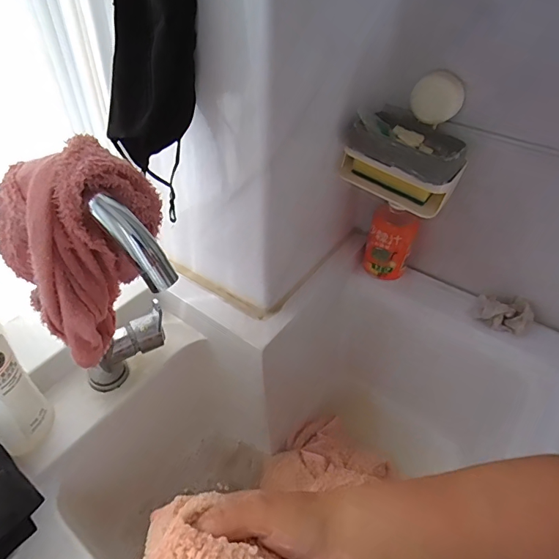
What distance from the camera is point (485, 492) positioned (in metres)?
0.30

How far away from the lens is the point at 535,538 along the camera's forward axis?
0.30m

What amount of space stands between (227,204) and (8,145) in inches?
10.42

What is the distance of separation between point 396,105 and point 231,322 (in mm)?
335

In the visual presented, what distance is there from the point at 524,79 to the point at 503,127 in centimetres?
5.3

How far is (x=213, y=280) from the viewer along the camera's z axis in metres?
0.60

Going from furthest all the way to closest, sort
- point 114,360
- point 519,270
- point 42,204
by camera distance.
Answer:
point 519,270, point 114,360, point 42,204

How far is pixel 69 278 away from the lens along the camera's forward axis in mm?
313

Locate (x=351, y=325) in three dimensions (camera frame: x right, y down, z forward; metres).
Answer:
(0.107, 0.068, 0.654)

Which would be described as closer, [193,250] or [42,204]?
[42,204]

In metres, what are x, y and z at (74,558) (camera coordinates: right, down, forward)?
(-0.197, 0.268, 0.416)

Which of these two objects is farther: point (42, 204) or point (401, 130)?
point (401, 130)

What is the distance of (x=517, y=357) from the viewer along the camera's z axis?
0.56 metres

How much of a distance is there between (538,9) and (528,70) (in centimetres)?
10.3

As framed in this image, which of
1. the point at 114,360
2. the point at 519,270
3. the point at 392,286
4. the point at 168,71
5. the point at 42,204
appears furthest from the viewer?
the point at 392,286

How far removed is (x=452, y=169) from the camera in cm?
45.1

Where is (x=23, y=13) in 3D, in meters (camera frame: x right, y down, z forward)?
(-0.261, -0.270, 0.421)

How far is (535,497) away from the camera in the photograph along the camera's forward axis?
1.002 ft

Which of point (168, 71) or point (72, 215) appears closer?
point (72, 215)

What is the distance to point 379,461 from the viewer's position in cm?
61.3

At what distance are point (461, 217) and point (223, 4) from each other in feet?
1.22

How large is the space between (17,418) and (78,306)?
0.20 metres

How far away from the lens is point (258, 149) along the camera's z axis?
0.52 metres
